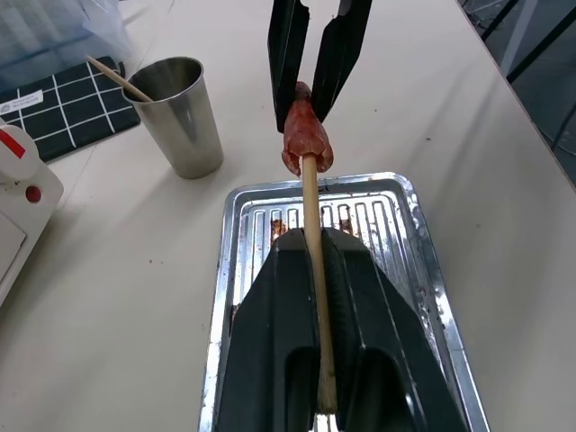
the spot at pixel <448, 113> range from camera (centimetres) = 31.3
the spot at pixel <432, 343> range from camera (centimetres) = 18.8
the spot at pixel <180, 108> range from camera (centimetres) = 26.2
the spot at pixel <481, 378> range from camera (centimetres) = 17.5
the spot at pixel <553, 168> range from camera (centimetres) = 25.7
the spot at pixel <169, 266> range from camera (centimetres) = 25.4
